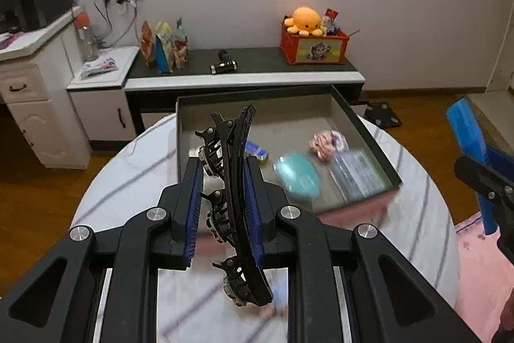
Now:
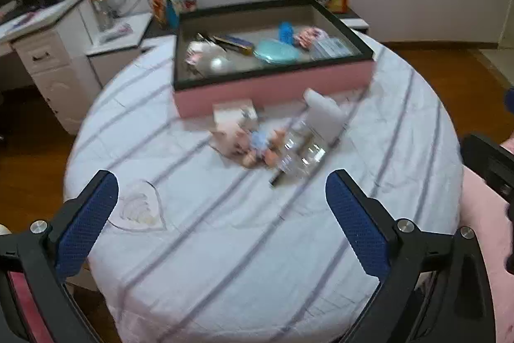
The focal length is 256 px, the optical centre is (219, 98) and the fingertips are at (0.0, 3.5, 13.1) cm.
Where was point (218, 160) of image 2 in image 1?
[232, 310]
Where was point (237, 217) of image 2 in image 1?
out of view
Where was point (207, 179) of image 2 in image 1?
[221, 330]
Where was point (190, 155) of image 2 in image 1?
[201, 304]
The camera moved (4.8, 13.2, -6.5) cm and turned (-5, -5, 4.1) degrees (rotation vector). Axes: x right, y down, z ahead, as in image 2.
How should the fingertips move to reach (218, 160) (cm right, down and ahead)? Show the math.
Match in image 1: (232, 310)
Lens distortion: too large to triangulate
Depth by eye ≈ 27.8 cm
Right of the camera = (x − centre x) × depth / focal length = (218 − 219) × 27.8 / 256 = -0.1 cm
Down from the camera = (y − centre y) × depth / focal length = (160 − 98) × 27.8 / 256 = 6.7 cm
Offset = (right, down, depth) − fingertips = (-0.1, 6.7, 27.8) − (0.0, 3.5, 13.1) = (-0.1, 3.2, 14.7) cm
Between the fingers? no
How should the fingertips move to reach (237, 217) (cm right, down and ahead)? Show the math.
Match in image 1: out of view, so can't triangulate
Depth by eye ≈ 22.4 cm
Right of the camera ≈ 1.7 cm
Down from the camera ≈ 11.2 cm
Offset = (right, down, depth) − fingertips = (1.7, 11.2, 22.4) − (0.0, 3.5, 13.1) = (1.7, 7.7, 9.3) cm
Between the fingers? no
